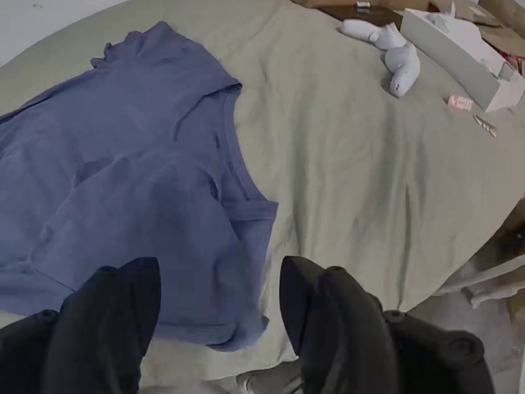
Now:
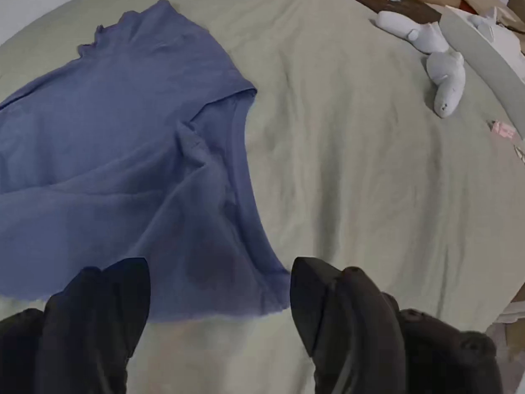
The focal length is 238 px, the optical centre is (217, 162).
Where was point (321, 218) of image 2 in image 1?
[295, 167]
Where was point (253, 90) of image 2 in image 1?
[239, 85]
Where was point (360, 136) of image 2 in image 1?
[324, 112]
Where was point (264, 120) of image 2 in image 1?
[248, 105]
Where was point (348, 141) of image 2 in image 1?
[314, 115]
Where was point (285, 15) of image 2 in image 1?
[264, 30]
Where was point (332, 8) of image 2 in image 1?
[304, 21]
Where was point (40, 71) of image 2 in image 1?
[54, 82]
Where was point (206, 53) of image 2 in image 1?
[201, 61]
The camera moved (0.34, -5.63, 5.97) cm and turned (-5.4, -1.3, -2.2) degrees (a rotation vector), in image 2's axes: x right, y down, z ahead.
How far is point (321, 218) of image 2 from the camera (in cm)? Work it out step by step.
Match in image 1: (295, 167)
Lens distortion: too large to triangulate
Depth ≈ 16.8 cm
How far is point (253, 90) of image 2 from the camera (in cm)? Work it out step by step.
Match in image 1: (239, 85)
Lens distortion: small
Corrected for the turn = (239, 85) rotated by (5.4, 1.3, 2.2) degrees = (249, 60)
Disparity in y = 60 - 90 = -30 px
Pixels from centre = 60 - 162 = -102 px
Depth = (focal length × move down - pixels from centre × move ahead) / disparity = (238 × (-5.63) - (-102) × 5.97) / (-30) = (-1339.94 - (-608.94)) / (-30) = -731 / (-30) = 24.4 cm
